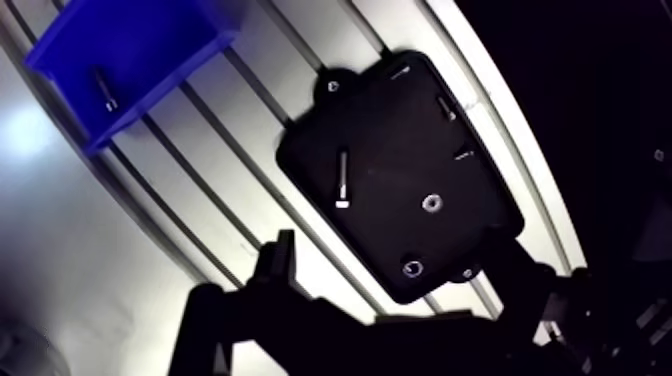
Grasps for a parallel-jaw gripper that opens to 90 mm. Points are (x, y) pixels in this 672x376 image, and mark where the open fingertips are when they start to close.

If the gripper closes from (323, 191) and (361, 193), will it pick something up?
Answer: Yes

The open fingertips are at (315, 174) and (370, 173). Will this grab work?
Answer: Yes

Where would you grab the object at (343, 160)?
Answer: [[324, 176], [360, 176]]

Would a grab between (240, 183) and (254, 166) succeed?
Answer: No

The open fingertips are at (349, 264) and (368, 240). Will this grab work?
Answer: Yes

